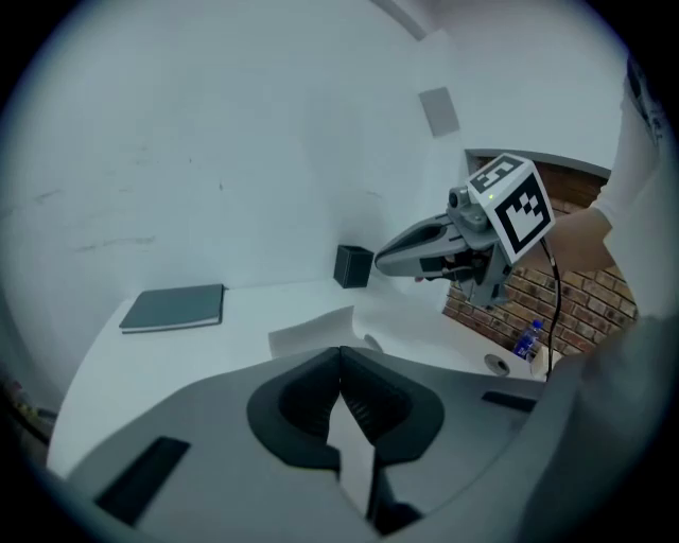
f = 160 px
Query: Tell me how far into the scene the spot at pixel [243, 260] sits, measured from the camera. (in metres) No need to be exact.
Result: The camera is 0.40 m from the spot at pixel [243, 260].
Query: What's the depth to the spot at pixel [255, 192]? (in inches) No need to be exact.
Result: Estimated at 14 in.
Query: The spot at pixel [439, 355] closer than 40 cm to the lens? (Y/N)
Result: Y
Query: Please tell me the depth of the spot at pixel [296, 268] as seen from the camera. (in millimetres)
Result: 499 mm, roughly.
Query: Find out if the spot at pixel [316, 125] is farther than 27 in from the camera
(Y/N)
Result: N
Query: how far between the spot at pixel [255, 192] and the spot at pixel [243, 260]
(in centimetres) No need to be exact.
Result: Roughly 18 cm.
